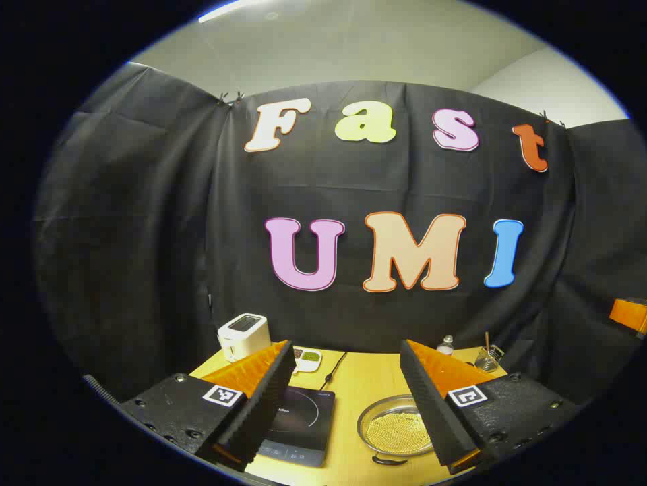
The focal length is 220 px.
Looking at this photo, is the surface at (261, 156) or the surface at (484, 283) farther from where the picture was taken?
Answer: surface at (261, 156)
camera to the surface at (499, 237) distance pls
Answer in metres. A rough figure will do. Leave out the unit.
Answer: 0.59
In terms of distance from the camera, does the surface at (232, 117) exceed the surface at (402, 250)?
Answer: yes
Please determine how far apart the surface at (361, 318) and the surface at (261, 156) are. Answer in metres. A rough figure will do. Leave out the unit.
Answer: 0.80
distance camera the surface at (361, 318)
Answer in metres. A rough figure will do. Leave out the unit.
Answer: 0.73
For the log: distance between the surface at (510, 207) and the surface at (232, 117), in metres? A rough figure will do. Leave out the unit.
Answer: 1.28
